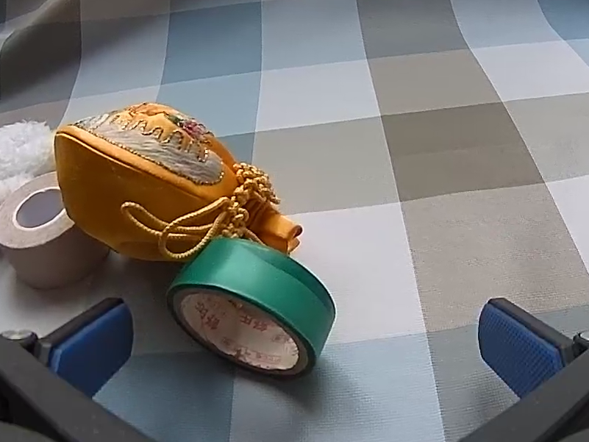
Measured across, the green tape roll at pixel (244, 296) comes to 4 cm.
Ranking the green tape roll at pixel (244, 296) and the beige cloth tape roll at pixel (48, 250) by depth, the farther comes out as the beige cloth tape roll.
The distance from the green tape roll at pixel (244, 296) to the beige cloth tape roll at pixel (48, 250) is 10 cm.
